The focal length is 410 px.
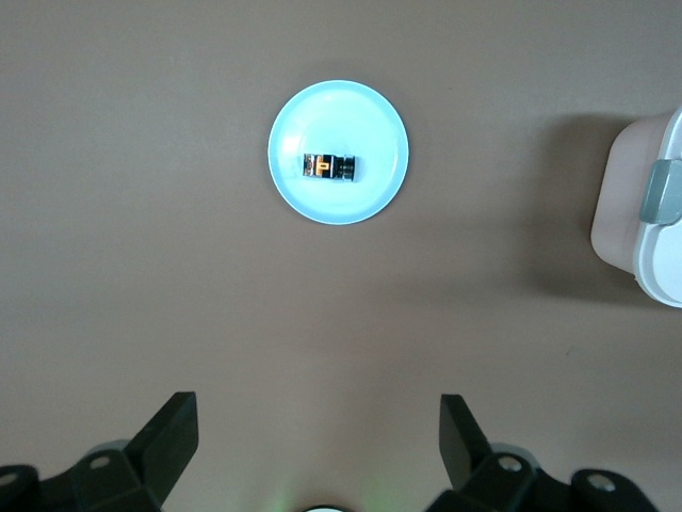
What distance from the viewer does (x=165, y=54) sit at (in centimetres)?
54.1

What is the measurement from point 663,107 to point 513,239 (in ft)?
0.850

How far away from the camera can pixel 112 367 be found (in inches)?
24.86

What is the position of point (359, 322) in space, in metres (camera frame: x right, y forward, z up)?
(0.022, 0.613, -0.092)

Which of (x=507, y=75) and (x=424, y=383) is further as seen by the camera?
(x=424, y=383)

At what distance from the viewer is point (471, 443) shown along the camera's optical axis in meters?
0.117

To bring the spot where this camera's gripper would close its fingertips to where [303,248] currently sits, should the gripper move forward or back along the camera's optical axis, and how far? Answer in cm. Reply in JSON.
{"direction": "forward", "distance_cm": 42.7}

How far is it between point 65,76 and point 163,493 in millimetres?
616

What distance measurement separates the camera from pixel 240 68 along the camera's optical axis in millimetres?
544

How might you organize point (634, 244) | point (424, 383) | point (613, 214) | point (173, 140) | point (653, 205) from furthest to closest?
point (424, 383) > point (173, 140) > point (613, 214) > point (634, 244) > point (653, 205)

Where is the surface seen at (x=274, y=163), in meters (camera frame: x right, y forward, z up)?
(-0.094, 0.554, 0.130)

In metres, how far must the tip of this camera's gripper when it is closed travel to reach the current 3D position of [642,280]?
0.443

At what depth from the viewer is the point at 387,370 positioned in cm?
62.8

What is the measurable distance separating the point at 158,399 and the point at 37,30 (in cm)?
53.9

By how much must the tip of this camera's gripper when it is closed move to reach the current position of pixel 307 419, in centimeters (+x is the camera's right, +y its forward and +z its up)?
(-4.8, 48.2, -18.7)

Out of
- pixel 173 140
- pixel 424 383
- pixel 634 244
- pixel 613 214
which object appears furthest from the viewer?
pixel 424 383

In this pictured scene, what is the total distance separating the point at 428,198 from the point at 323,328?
0.793 ft

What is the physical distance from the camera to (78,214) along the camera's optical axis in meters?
0.584

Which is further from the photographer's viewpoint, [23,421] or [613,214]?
[23,421]

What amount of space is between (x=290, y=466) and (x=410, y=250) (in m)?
0.400

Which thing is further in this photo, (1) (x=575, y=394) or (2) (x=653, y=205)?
(1) (x=575, y=394)

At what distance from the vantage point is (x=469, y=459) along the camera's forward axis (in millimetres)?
116

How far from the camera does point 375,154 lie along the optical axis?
55.8cm

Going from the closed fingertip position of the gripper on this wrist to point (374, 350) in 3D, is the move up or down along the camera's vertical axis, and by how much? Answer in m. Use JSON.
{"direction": "down", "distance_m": 0.073}

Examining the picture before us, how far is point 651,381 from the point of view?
0.628 meters

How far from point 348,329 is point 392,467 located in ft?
0.811

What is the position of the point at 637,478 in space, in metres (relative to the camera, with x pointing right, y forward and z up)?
(0.474, 0.663, -0.352)
